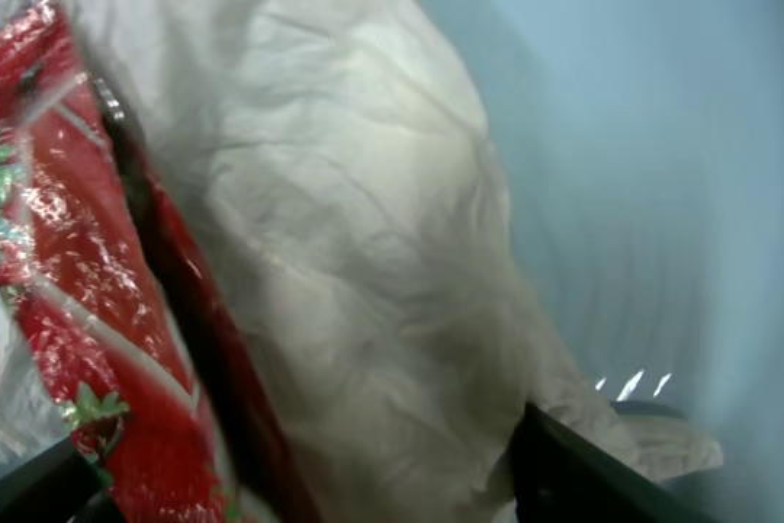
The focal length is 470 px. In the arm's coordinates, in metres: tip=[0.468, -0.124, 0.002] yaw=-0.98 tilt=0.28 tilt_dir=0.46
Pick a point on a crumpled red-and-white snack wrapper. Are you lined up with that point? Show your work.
Crumpled red-and-white snack wrapper: pixel (38, 276)
Spot straight below the gripper: (325, 429)
Error right in the image: about -0.041 m
Error up in the image: about 0.036 m
Image right, in the arm's axes = (cos(yaw), sin(yaw)) = (cos(-0.98), sin(-0.98)) = (0.557, -0.830)
Image up, in the arm's axes = (-sin(yaw), cos(yaw)) = (0.830, 0.557)
Move = error right * image right + error up * image up = -0.041 * (0.557, -0.830) + 0.036 * (0.830, 0.557) = (0.007, 0.054) m
New position = tip + move = (0.468, -0.124) + (0.007, 0.054) = (0.475, -0.070) m
Length of the move = sqrt(0.007^2 + 0.054^2) = 0.054 m
Lined up (within 0.02 m)? 0.054 >= 0.02, so no
